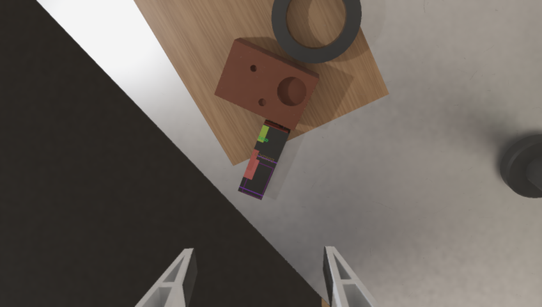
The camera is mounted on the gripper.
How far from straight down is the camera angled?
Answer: 23°.
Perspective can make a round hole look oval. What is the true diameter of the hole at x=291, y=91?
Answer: 3.9 cm.
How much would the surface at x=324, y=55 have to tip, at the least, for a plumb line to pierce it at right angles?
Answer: 0°.
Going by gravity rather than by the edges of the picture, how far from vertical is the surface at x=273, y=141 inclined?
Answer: 90°.
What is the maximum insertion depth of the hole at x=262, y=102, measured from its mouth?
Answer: 0.4 cm.
